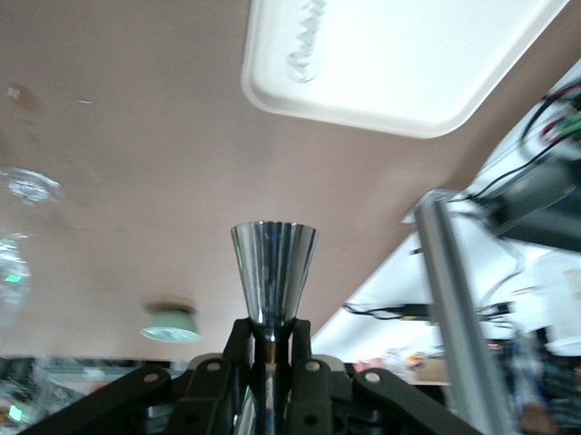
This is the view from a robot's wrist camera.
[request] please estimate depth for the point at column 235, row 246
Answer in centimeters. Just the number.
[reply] 16.7
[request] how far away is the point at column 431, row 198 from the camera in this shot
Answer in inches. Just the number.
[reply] 18.2
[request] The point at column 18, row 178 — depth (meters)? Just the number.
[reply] 0.434
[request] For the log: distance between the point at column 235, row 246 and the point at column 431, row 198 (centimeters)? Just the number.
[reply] 36.4
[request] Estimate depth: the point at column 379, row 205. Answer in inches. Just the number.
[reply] 19.4
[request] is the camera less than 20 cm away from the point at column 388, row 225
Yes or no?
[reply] no
